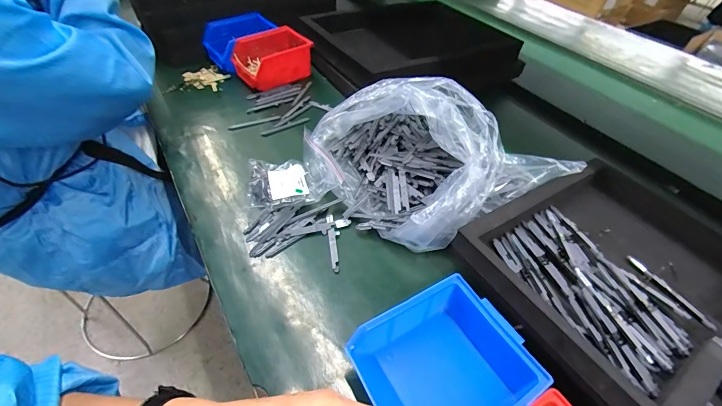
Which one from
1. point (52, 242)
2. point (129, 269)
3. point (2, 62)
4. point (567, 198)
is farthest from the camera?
point (129, 269)

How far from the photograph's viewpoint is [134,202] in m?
0.638

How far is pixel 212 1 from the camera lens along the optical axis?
658 mm

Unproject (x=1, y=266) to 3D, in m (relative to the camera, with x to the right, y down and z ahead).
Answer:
(-0.600, 0.107, 0.569)

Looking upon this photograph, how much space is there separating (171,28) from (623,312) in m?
0.876

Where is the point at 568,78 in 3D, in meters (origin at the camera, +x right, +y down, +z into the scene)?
(0.501, -0.300, 0.822)

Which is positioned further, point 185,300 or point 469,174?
point 185,300

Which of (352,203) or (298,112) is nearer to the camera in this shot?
(352,203)

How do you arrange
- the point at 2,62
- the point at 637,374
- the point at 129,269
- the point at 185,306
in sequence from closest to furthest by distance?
the point at 637,374 < the point at 2,62 < the point at 129,269 < the point at 185,306

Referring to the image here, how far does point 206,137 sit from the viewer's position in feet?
1.923

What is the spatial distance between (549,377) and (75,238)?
71.2cm

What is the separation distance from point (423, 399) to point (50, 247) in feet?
2.107

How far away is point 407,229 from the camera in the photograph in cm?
42.4

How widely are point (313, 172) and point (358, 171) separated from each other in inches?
2.77

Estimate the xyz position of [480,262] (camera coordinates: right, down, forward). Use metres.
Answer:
(0.125, 0.062, 0.356)

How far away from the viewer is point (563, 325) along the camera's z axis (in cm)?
30.5

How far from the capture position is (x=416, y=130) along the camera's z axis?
1.756 ft

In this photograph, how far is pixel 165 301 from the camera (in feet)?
3.669

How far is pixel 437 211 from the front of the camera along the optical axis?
1.332 feet

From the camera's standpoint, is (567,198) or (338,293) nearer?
(338,293)

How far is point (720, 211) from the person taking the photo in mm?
533

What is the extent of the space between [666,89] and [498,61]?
460mm

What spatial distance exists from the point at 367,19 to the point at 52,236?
758 mm
